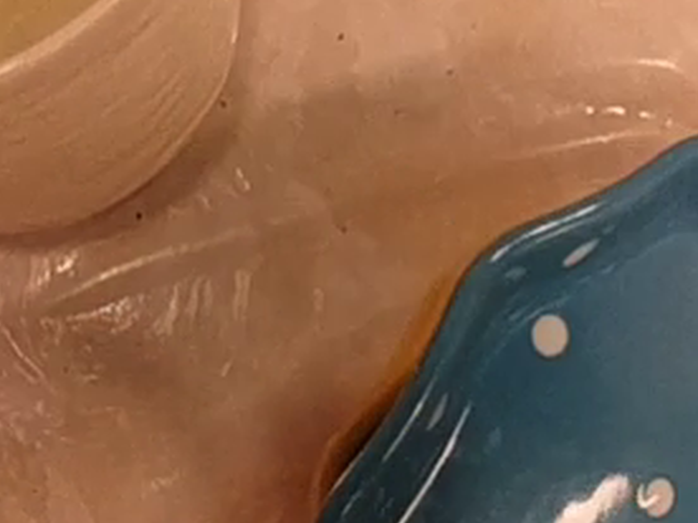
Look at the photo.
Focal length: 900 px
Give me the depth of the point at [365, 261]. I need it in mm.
208 mm

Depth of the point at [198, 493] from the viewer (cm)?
19.5 cm

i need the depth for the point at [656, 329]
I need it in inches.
6.3 in

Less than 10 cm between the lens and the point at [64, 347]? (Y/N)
N

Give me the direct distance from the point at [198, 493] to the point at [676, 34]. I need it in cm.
17.3 cm

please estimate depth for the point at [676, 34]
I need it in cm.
23.0 cm

